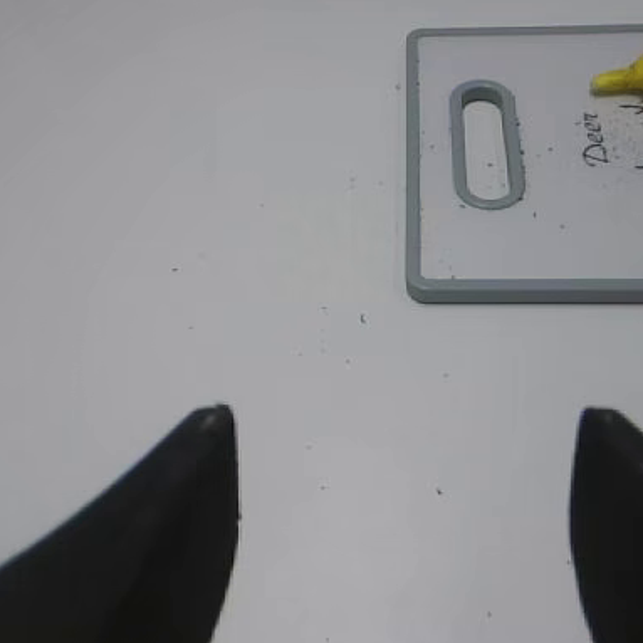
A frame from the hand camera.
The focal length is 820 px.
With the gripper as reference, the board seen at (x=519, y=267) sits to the right.
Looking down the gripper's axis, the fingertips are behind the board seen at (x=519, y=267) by 294mm.
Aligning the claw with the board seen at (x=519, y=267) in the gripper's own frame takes 64mm right and 85mm down.
